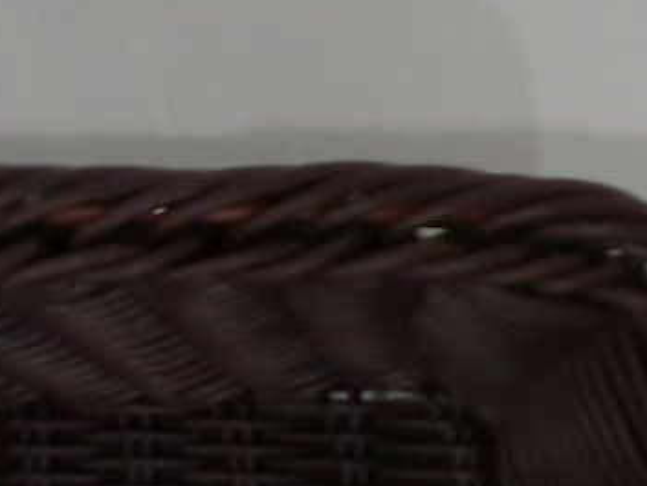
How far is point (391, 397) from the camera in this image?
0.255m

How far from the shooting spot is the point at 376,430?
10.04 inches

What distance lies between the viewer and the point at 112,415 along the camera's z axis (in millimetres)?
261

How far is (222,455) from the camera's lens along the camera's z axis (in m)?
0.258

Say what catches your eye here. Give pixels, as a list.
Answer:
- basket [391, 369]

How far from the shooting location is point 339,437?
0.256m

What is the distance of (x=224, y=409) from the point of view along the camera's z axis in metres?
0.260

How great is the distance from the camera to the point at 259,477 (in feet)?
0.842
